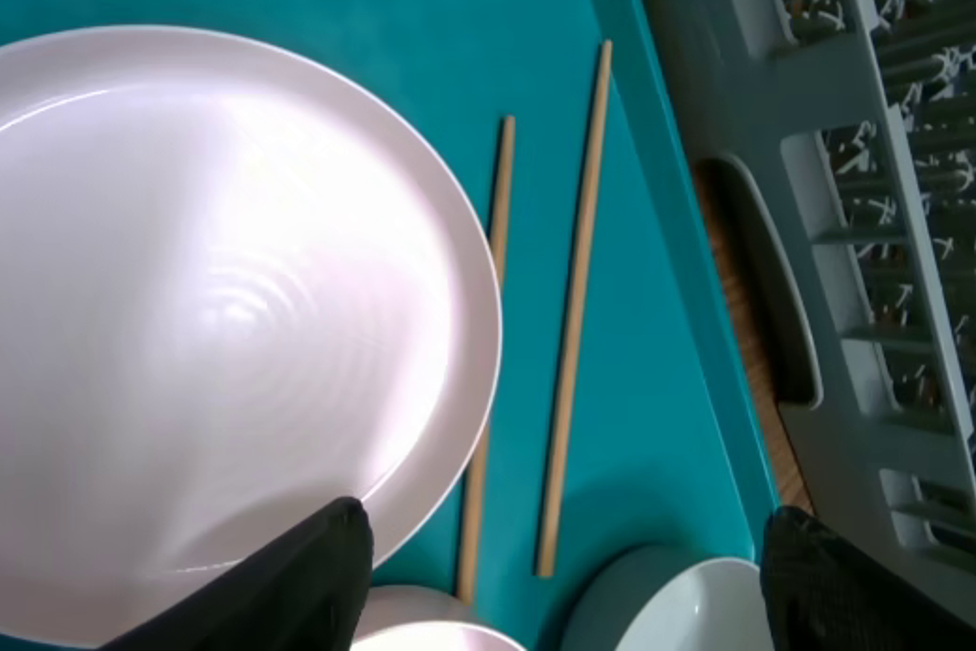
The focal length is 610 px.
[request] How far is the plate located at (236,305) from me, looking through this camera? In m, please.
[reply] 0.203
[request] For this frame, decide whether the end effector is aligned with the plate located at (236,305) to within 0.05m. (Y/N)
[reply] N
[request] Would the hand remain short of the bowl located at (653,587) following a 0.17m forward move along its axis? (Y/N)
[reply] N
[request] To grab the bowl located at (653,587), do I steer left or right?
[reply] right
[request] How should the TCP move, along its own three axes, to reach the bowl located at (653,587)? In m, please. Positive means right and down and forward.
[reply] (0.037, 0.154, 0.117)
